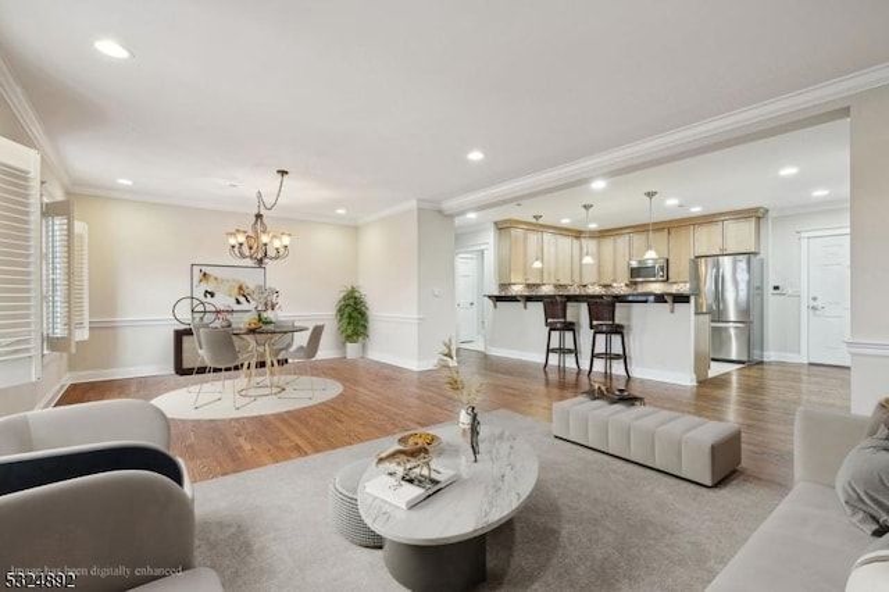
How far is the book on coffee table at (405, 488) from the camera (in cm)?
167.1
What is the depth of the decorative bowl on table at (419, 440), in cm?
200.4
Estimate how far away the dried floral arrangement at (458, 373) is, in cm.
207.8
